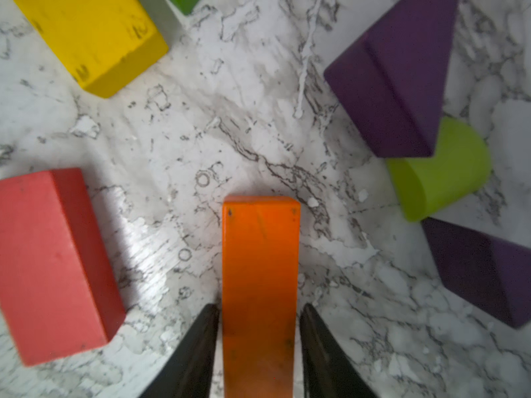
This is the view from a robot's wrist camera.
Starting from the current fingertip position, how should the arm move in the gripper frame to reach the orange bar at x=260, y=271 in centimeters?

left: 0, up: 3 and back: 0

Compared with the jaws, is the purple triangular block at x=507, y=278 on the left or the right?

right

